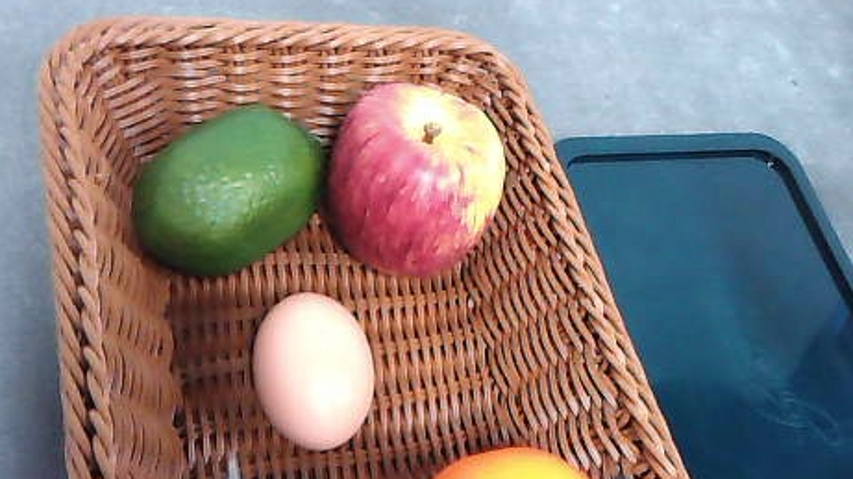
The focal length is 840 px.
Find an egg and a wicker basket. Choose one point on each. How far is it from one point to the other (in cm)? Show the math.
Egg: pixel (313, 372), depth ≈ 29.5 cm
Wicker basket: pixel (95, 343), depth ≈ 26.1 cm
Difference in the image plane ≈ 6.4 cm
Depth difference = 29.5 - 26.1 = 3.4 cm
Distance = √(difference in the image plane² + depth difference²) = √(6.4² + 3.4²) = 7.2 cm
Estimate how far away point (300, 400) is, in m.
0.293
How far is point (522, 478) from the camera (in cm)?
27.4
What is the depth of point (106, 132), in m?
0.324
